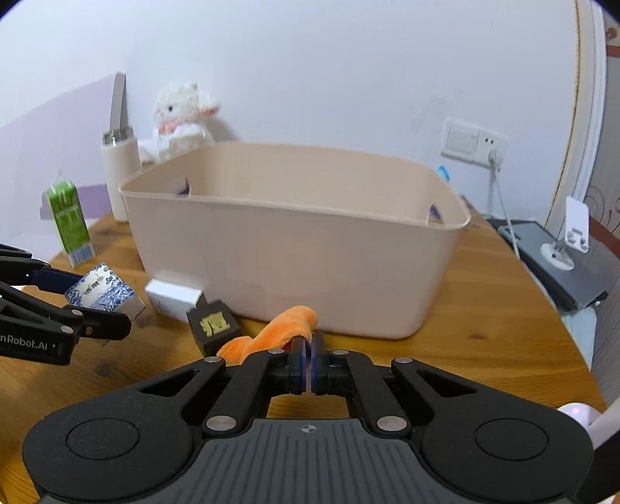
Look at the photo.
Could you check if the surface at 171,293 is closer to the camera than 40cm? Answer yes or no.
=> yes
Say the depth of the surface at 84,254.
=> I'd say 31.2cm.
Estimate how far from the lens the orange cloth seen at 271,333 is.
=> Close to 13.4cm.
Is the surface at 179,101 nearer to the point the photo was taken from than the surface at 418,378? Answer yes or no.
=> no
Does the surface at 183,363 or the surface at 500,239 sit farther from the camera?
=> The surface at 500,239 sits farther back.
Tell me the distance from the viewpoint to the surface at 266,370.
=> About 8.8cm.
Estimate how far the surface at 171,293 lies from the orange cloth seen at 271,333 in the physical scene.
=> Approximately 14.8cm.
